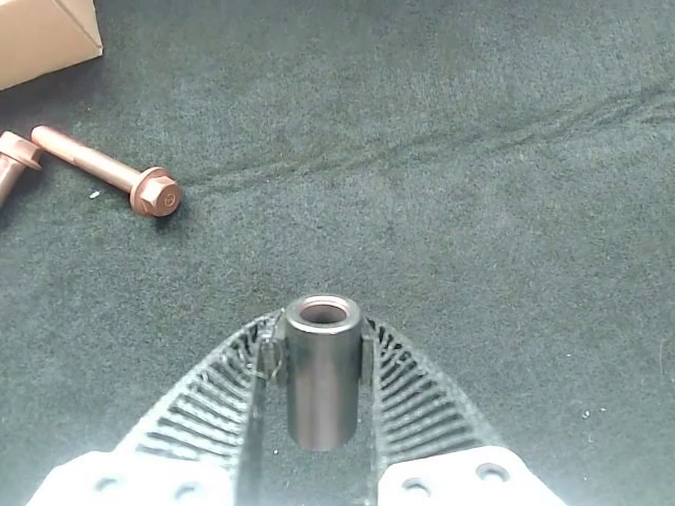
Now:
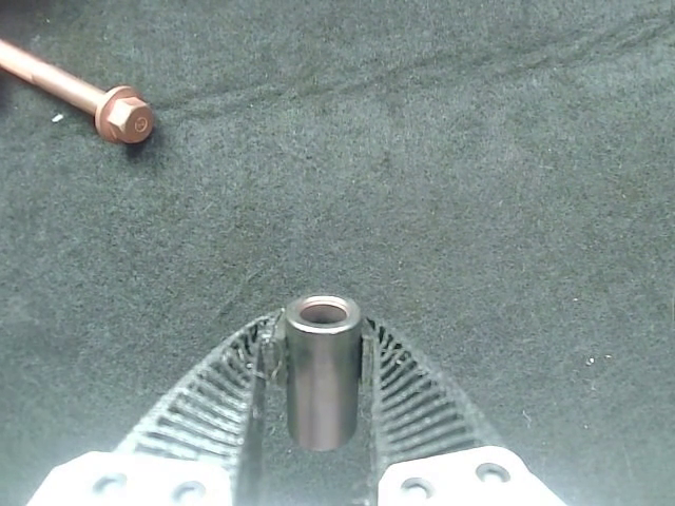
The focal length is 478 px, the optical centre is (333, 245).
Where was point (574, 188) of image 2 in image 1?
[562, 251]
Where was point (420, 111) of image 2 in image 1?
[419, 184]
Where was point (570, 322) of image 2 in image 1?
[564, 376]
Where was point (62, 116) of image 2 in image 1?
[99, 193]
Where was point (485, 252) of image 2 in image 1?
[482, 312]
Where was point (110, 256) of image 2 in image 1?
[138, 320]
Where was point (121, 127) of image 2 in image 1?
[153, 202]
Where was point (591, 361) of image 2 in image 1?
[586, 414]
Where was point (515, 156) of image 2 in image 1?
[506, 223]
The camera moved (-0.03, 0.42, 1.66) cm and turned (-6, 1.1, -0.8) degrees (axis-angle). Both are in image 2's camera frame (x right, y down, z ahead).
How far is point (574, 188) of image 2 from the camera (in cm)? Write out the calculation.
Match in image 1: (562, 251)
Lens distortion: small
Without the rotation = (562, 251) rotated by (6, -1.1, 0.8) degrees = (552, 204)
Parallax in x = 552 - 574 = -22 px
Pixels from centre = 552 - 333 = 219 px
Depth = (focal length · move right - pixels from centre · move ahead) / parallax = (478 · (-0.03) - 219 · 1.66) / (-22) = (-14.34 - 363.54) / (-22) = -377.88 / (-22) = 17.2 cm
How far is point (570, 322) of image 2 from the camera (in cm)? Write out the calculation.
Match in image 1: (564, 376)
Lens distortion: small
Without the rotation = (564, 376) rotated by (6, -1.1, 0.8) degrees = (546, 326)
Parallax in x = 546 - 570 = -24 px
Pixels from centre = 546 - 333 = 213 px
Depth = (focal length · move right - pixels from centre · move ahead) / parallax = (478 · (-0.03) - 213 · 1.66) / (-24) = (-14.34 - 353.58) / (-24) = -367.92 / (-24) = 15.3 cm
